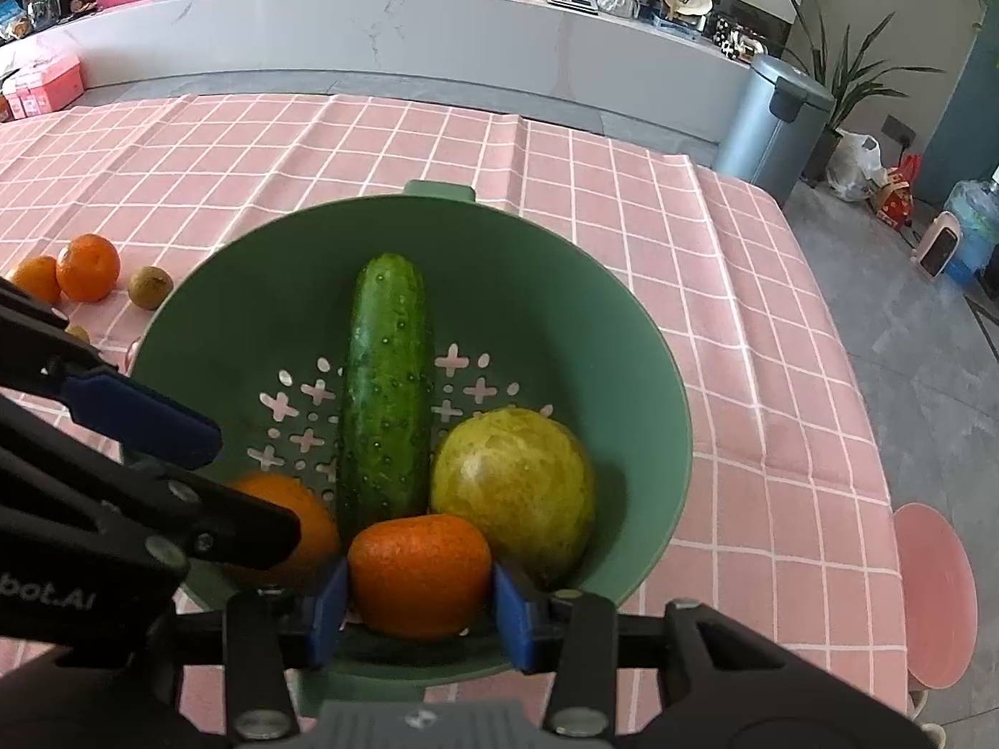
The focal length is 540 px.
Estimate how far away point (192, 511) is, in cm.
10.1
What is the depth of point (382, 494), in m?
0.19
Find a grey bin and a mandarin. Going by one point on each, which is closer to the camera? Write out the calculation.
Grey bin: pixel (769, 127), depth ~ 94.7 cm
Mandarin: pixel (419, 573), depth ~ 13.5 cm
Comparison: 13.5 < 94.7
Closer to the camera: mandarin
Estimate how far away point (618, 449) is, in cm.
19.9
